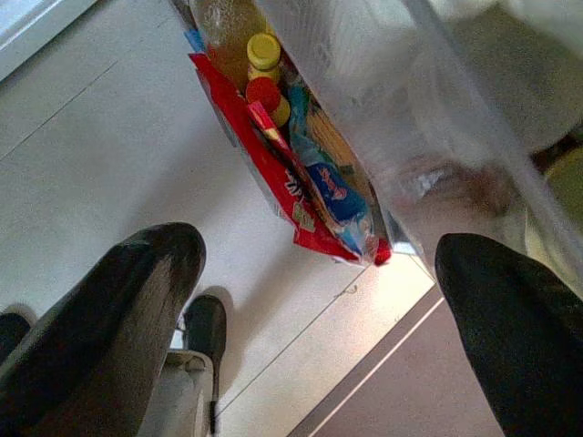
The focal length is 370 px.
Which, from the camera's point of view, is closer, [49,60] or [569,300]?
[569,300]

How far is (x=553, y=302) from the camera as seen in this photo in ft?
0.211

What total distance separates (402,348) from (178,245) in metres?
0.677

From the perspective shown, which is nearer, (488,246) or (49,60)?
(488,246)

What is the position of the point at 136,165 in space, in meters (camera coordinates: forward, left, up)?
(0.659, 0.274, 0.087)

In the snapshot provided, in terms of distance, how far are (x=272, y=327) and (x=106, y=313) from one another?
62.8cm

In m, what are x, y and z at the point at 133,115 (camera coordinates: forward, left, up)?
(0.661, 0.280, 0.177)

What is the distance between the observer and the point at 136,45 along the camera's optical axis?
662mm

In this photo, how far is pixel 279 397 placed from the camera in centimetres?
65.8

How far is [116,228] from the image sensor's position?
2.143 ft

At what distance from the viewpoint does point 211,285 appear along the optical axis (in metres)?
0.658

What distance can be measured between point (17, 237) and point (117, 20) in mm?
419

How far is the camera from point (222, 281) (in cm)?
65.9

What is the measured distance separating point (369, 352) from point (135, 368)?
0.665 metres

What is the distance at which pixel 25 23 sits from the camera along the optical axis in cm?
61.2

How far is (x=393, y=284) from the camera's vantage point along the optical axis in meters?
0.678

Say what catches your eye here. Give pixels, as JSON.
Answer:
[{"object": "lowest door shelf", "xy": [428, 137]}]

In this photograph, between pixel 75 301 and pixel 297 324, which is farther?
pixel 297 324
